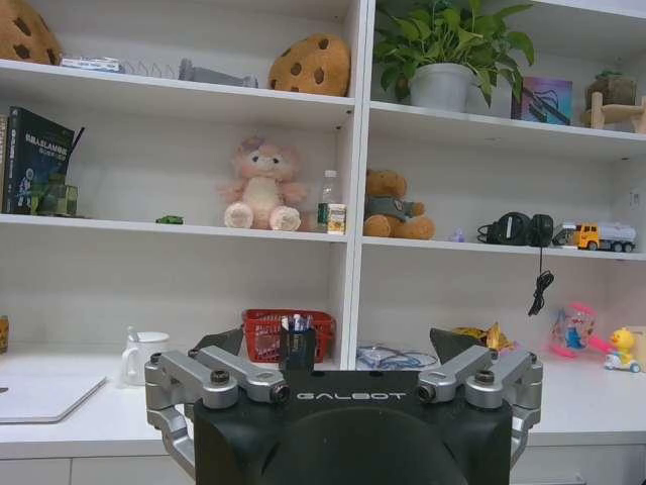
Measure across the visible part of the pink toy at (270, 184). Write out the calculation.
Real size ≈ 19.2 cm
Edges: (234, 182), (304, 186)
Size in the image = sqrt((304 - 234)^2 + (186 - 182)^2) = 70 px
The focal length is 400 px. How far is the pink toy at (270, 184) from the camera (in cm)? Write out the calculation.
Distance = focal length * real size / size in the image = 400 * 19.2 / 70 = 109.7 cm
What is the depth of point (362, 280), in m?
1.246
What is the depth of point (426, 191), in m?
1.281
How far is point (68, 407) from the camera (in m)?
0.675
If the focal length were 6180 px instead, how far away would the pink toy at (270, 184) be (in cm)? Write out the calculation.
Distance = focal length * real size / size in the image = 6180 * 19.2 / 70 = 1695.1 cm
